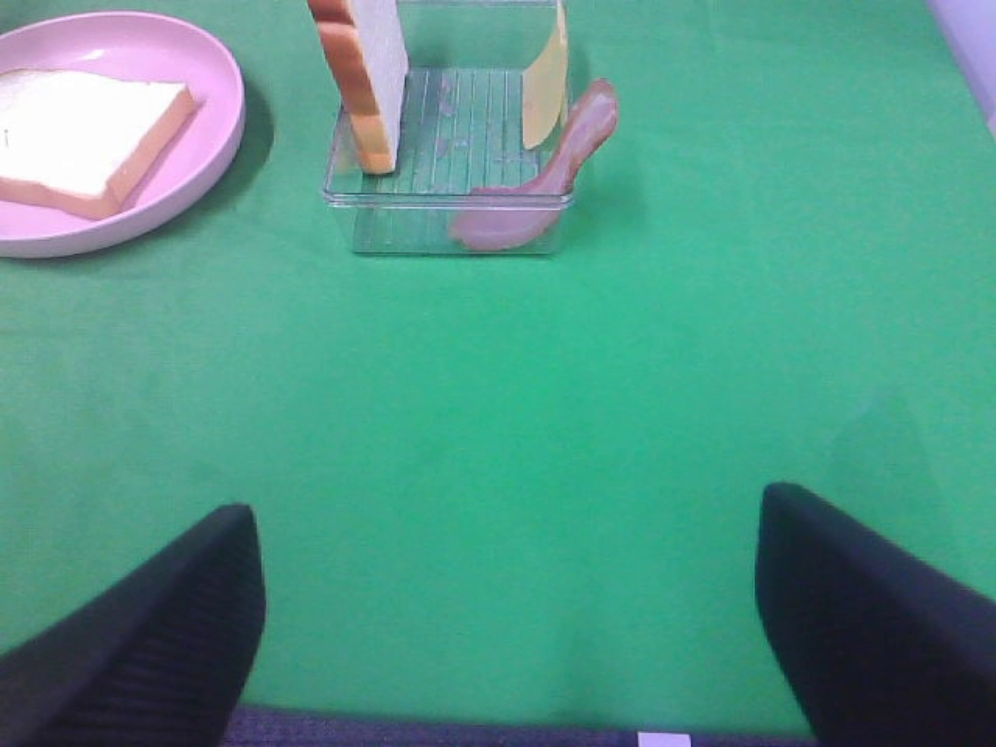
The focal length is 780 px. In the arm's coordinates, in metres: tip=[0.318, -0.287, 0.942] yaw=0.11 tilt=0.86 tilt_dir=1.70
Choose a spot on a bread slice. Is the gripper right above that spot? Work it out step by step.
Bread slice: pixel (361, 35)
Going straight down, the gripper lands at: (494, 684)
Error right in the image: about -0.068 m
Error up in the image: about 0.304 m
Image right, in the arm's axes = (cos(yaw), sin(yaw)) = (cos(0.11), sin(0.11)) = (0.994, 0.110)
Image up, in the arm's axes = (-sin(yaw), cos(yaw)) = (-0.110, 0.994)
Move = error right * image right + error up * image up = -0.068 * (0.994, 0.110) + 0.304 * (-0.110, 0.994) = (-0.101, 0.295) m
Target = tip + move = (0.318, -0.287) + (-0.101, 0.295) = (0.217, 0.008) m
Length of the move = sqrt((-0.101)^2 + 0.295^2) = 0.312 m
Lined up (within 0.02 m)? 0.312 >= 0.02, so no
